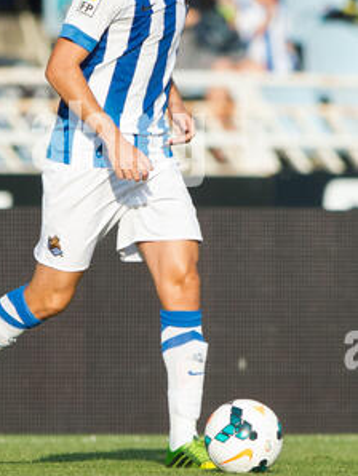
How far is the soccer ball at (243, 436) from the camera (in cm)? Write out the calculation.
Endpoints: (203, 436), (283, 436)
Physical size ≈ 29.8 cm
Apparent size = 283 − 203 = 80 px
Focal length ≈ 1500 px
Depth = focal length × physical size / apparent size = 1500 × 29.8 / 80 = 558.8 cm
